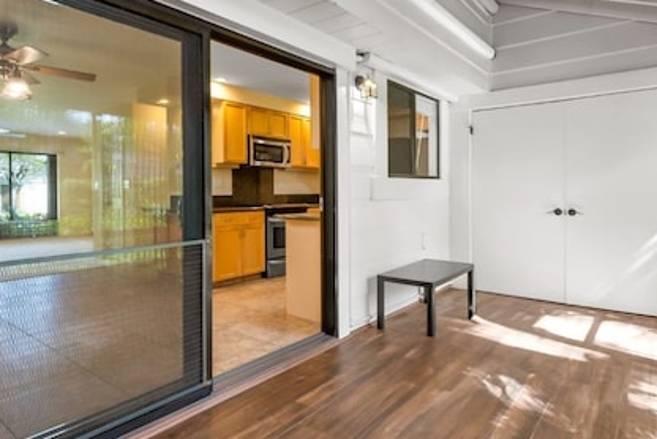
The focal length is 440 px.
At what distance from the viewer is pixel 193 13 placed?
2275 mm

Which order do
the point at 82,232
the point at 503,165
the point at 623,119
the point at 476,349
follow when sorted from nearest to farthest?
1. the point at 82,232
2. the point at 476,349
3. the point at 623,119
4. the point at 503,165

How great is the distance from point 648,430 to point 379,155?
2610 millimetres

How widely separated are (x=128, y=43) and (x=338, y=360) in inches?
91.2

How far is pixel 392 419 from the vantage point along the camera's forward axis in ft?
7.60

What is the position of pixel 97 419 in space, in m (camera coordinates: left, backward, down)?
(1.06, -2.07, 0.91)

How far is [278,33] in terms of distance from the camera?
8.90ft

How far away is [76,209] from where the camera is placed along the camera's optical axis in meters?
1.99

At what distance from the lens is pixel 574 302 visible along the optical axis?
171 inches

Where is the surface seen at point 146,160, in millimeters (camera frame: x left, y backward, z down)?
(919, -2200, -304)

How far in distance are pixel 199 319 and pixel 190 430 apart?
542 millimetres

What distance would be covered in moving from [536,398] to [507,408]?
22 centimetres

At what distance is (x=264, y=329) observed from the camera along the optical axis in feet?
12.2

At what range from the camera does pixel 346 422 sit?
2288 mm

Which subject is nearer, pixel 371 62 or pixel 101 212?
pixel 101 212

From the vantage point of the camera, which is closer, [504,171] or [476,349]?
[476,349]

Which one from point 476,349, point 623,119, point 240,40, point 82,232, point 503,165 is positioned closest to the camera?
point 82,232

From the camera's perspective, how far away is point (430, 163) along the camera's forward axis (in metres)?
4.80

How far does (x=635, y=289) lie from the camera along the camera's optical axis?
4022mm

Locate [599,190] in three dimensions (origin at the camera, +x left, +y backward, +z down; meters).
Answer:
(-2.56, -4.11, -0.29)

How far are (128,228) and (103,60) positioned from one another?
31.4 inches

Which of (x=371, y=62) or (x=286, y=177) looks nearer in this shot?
(x=371, y=62)

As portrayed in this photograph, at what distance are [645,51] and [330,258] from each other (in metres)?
3.36
